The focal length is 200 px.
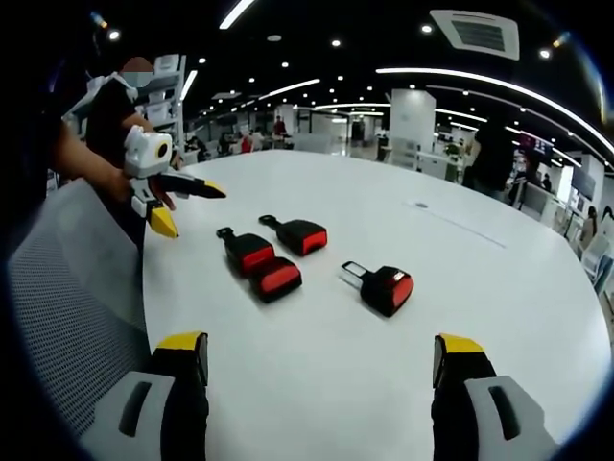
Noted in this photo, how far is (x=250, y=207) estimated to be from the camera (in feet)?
1.504

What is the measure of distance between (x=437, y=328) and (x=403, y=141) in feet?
11.671

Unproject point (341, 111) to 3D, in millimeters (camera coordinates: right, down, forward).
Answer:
(876, -4114, 5672)

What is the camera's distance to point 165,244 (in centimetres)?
31.6

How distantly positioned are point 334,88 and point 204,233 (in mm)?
6841

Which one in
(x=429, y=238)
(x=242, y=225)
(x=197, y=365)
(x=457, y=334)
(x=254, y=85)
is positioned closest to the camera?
(x=197, y=365)

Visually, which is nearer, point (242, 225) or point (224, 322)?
point (224, 322)

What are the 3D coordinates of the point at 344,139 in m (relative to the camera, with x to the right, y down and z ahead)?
(0.943, -3.023, 5.681)

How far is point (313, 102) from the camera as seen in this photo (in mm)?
5727

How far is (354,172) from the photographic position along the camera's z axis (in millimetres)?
827

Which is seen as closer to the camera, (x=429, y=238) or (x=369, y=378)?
(x=369, y=378)

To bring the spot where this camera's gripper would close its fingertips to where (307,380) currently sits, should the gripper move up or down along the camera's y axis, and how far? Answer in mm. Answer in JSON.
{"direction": "down", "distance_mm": 54}

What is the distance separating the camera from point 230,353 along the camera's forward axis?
15.4 cm

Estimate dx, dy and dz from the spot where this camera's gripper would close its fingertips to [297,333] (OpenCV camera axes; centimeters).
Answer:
(-1.9, 2.9, 5.4)

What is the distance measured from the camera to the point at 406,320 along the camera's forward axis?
0.188 metres

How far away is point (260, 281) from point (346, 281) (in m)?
0.105

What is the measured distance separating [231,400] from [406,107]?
5.597m

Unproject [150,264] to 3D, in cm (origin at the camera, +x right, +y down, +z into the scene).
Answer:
(-27.7, 4.4, 26.0)

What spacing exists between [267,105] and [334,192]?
694.7 cm

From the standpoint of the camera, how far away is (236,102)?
5384 millimetres

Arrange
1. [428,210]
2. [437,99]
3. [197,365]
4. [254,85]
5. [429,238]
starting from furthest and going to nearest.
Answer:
[254,85], [437,99], [428,210], [429,238], [197,365]

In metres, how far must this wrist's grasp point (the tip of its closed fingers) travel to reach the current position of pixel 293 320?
0.075

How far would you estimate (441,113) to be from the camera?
13.577 ft

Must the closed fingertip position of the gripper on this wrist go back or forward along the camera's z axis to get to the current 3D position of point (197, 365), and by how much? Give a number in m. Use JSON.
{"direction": "back", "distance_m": 0.055}

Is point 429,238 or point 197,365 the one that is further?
point 429,238

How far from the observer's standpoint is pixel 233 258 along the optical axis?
247 millimetres

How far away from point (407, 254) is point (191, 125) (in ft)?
24.298
